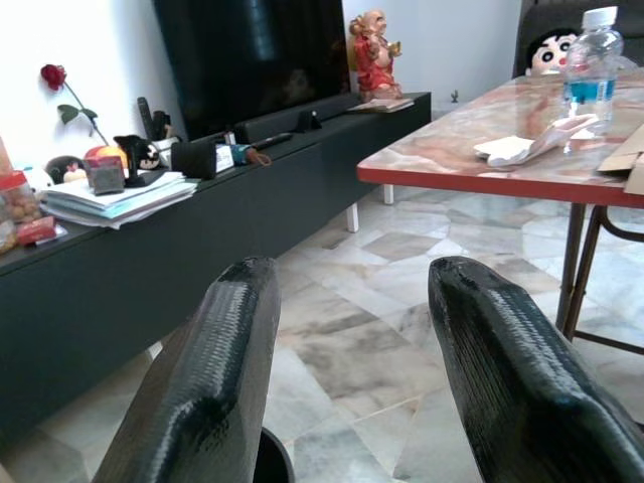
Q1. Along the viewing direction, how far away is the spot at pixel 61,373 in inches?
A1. 35.0 inches

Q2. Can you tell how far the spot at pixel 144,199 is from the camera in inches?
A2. 37.3 inches

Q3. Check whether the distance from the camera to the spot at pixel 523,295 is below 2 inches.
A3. no

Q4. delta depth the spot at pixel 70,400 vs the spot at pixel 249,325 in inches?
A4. 33.2 inches

